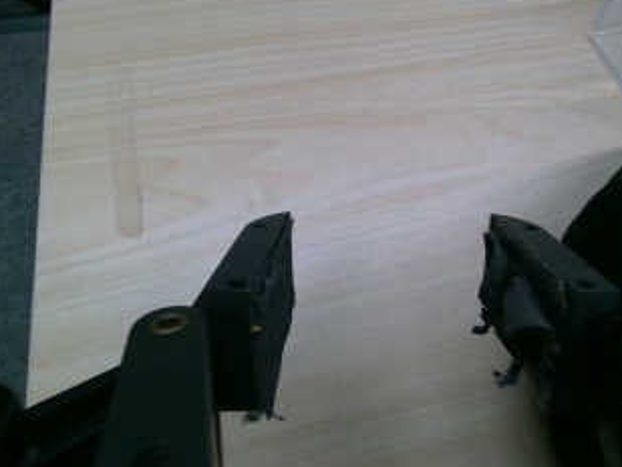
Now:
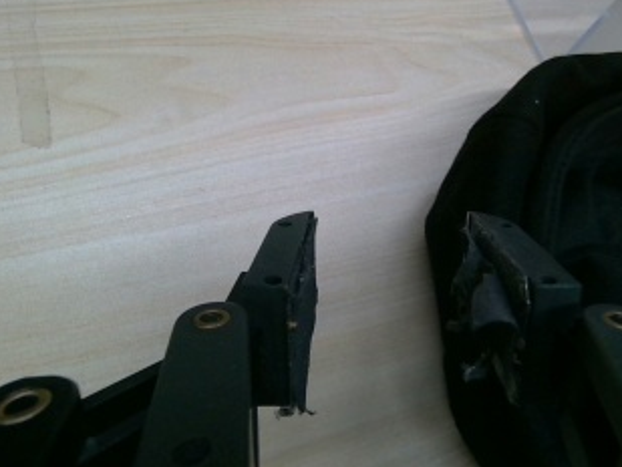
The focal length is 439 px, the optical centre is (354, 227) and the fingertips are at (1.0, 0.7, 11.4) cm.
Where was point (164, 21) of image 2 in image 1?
[248, 106]
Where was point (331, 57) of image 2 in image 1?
[414, 130]
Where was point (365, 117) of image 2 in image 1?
[454, 191]
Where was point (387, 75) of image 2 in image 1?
[475, 145]
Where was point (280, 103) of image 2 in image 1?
[364, 181]
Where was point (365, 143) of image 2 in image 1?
[456, 220]
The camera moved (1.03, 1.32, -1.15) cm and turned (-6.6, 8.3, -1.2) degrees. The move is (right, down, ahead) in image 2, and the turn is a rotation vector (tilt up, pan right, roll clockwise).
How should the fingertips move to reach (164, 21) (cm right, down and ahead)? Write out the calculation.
In image 1: (248, 106)
Lens distortion: small, but the parallax is too slight for a reliable depth
Depth ≈ 18.6 cm
Right of the camera ≈ -8.2 cm
Down from the camera ≈ -8.9 cm
Offset = (right, down, depth) − fingertips = (-8.2, -8.9, 18.6) − (1.0, 0.7, 11.4) = (-9.2, -9.6, 7.2) cm
Between the fingers? no
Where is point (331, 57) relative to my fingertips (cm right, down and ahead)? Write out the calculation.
In image 1: (414, 130)
Lens distortion: small
Corrected for the turn = (414, 130) rotated by (6.6, -8.3, 1.2) degrees = (353, 77)
Parallax in x = 353 − 331 = 22 px
Pixels from centre = 353 − 354 = -1 px
Depth = (focal length × move right − pixels from centre × move ahead) ÷ parallax = (439 × 1.03 − (-1) × (-1.15)) ÷ 22 = (452.17 − 1.15) ÷ 22 = 451.02 ÷ 22 = 20.5 cm
Right of the camera = (x − centre x) × depth ÷ focal length = (331 − 354) × 20.5 ÷ 439 = -1.1 cm
Down from the camera = (y − centre y) × depth ÷ focal length = (57 − 227) × 20.5 ÷ 439 = -7.9 cm
Offset = (right, down, depth) − fingertips = (-1.1, -7.9, 20.5) − (1.0, 0.7, 11.4) = (-2.1, -8.6, 9.1) cm
Between the fingers? no
